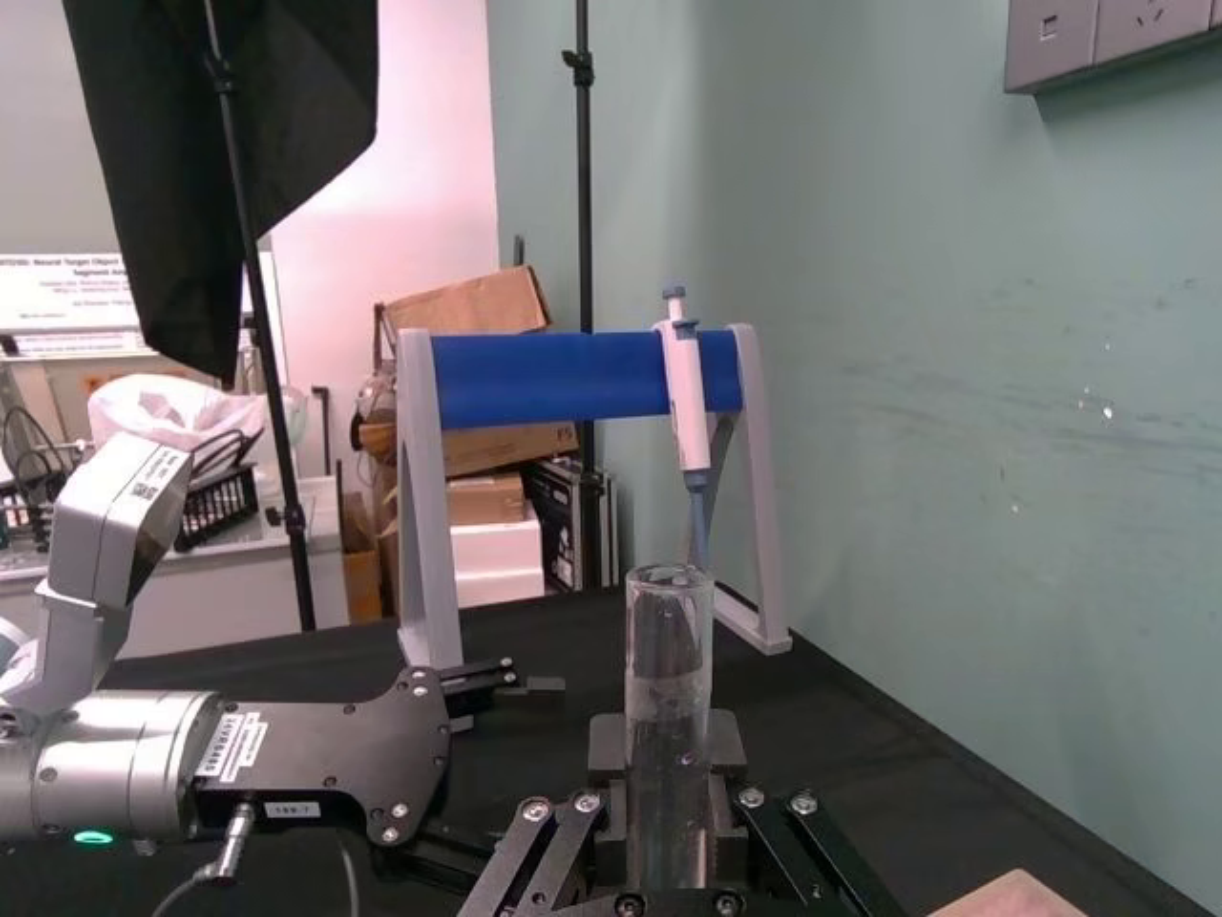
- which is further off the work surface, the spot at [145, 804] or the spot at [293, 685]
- the spot at [145, 804]
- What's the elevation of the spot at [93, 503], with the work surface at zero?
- 10.0 inches
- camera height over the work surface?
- 12.5 inches
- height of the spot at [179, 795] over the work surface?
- 5.0 inches
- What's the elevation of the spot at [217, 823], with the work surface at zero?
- 4.2 inches
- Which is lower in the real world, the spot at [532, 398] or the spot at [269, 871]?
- the spot at [269, 871]
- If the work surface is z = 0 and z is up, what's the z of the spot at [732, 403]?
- 8.1 inches
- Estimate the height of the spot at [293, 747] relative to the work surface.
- 5.1 inches
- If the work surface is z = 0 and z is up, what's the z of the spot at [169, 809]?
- 4.9 inches
